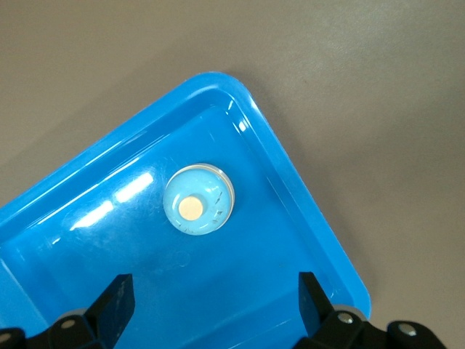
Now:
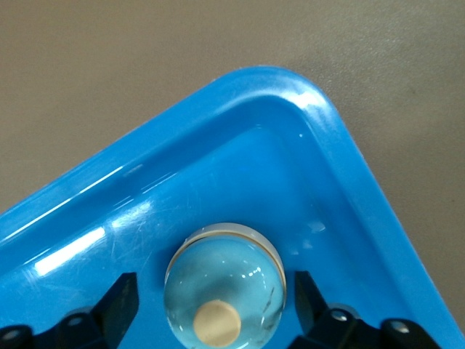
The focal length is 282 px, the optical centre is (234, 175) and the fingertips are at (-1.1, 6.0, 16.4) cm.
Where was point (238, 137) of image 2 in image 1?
[202, 113]
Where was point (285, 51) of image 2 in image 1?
[230, 60]
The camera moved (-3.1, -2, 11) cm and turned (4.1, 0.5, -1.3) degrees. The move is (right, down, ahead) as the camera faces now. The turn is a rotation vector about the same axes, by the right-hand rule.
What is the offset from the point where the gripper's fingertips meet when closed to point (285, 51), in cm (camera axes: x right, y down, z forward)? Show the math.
Same point in image 1: (230, 60)
Lens distortion: small
Without the rotation = (230, 60) rotated by (-4.1, -0.5, 1.3) degrees = (230, 83)
Parallax in x = 230 - 285 = -55 px
Pixels from centre = 230 - 234 = -4 px
Depth = (focal length * move right - pixels from centre * move ahead) / parallax = (282 * (-3.1) - (-4) * 11) / (-55) = (-874.2 - (-44)) / (-55) = -830.2 / (-55) = 15.1 cm
Right of the camera = (x - centre x) * depth / focal length = (285 - 234) * 15.1 / 282 = 2.7 cm
Down from the camera = (y - centre y) * depth / focal length = (51 - 175) * 15.1 / 282 = -6.6 cm
Offset = (right, down, depth) - fingertips = (2.7, -6.6, 15.1) - (-1.1, 6.0, 16.4) = (3.8, -12.6, -1.3) cm
Is that point where the fingertips would close? no
